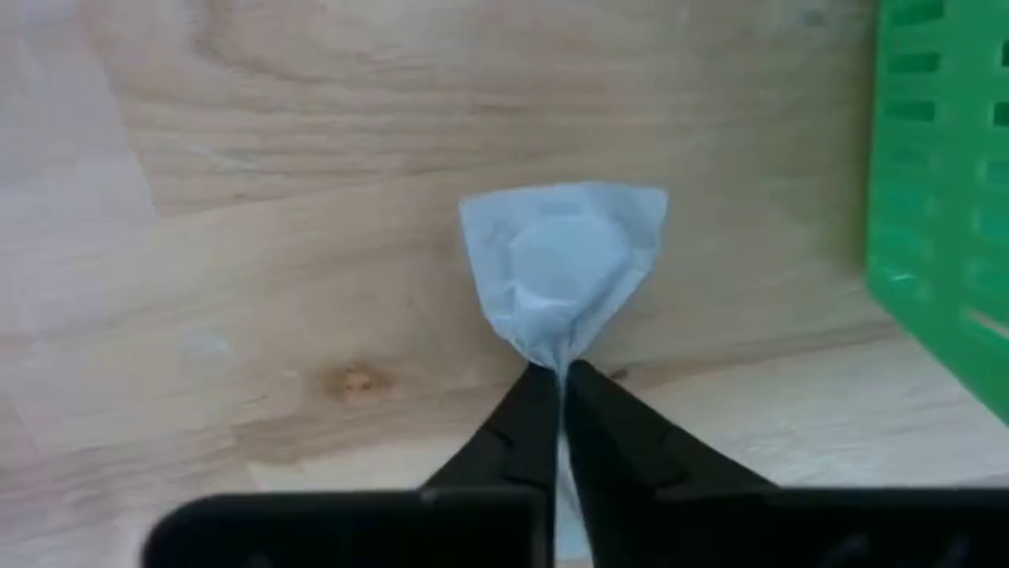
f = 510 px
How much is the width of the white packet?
0.03 m
